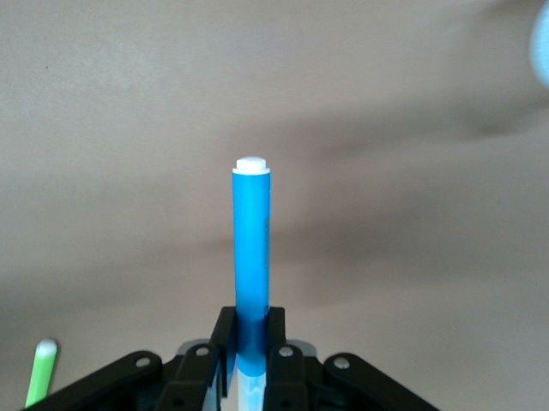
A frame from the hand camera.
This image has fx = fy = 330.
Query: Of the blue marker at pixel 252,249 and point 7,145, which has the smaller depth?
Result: It's the blue marker at pixel 252,249.
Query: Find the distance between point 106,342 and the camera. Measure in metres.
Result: 0.300 metres or so.
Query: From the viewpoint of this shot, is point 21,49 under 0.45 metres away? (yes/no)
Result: Yes
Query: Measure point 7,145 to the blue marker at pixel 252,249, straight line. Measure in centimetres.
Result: Close to 22.7 centimetres.
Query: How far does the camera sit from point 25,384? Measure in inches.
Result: The camera is 12.3 inches from point 25,384.
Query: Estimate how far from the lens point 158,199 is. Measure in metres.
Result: It's 0.259 metres away.
